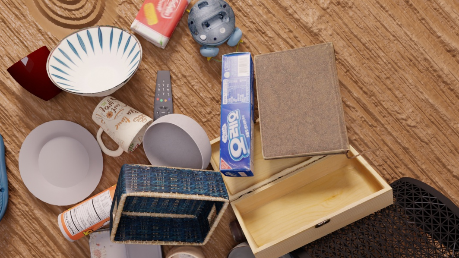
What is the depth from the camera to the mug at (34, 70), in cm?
77.6
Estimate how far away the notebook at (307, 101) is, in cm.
71.1
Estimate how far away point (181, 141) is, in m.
0.722
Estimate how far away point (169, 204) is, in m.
0.676
